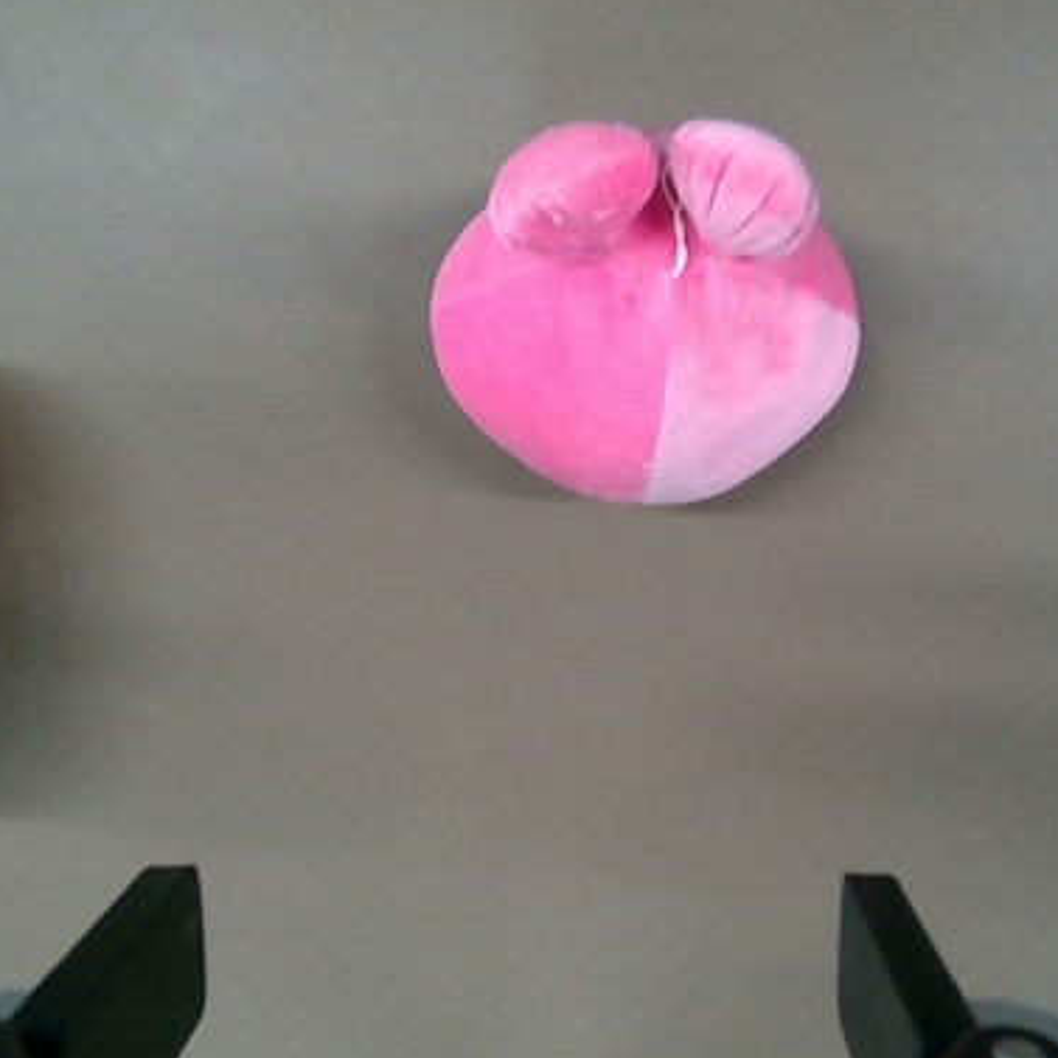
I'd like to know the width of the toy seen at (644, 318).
Approximately 180 mm.

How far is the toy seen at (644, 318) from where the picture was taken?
Roughly 402 mm from the viewpoint.

